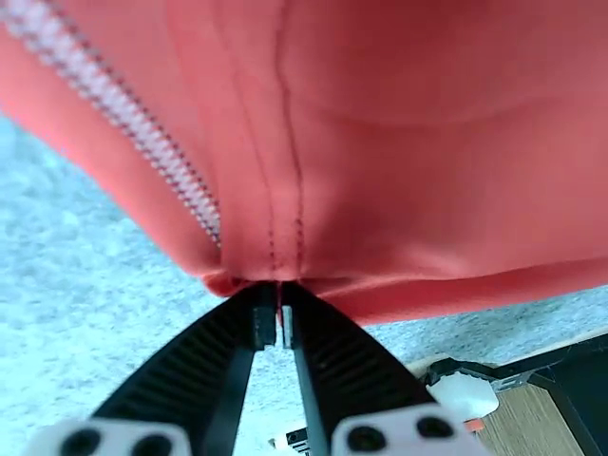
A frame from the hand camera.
distance camera to the point at (431, 175): 0.106m.
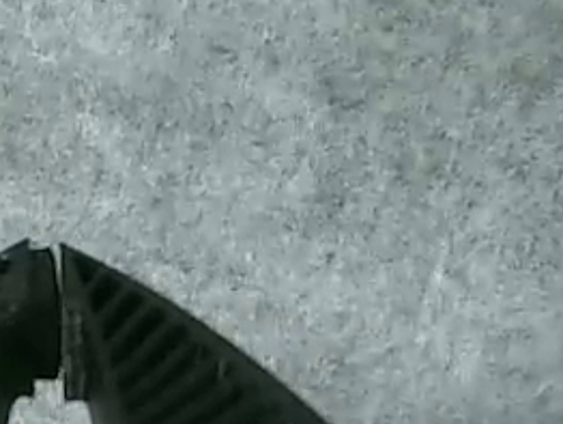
distance camera to the point at (387, 85): 0.202m.
